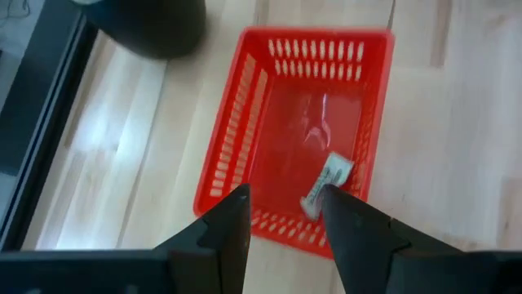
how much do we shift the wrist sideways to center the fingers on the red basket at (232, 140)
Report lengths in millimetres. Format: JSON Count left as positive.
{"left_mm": 36}
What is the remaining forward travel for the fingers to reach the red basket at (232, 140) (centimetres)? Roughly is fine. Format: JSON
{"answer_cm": 11}
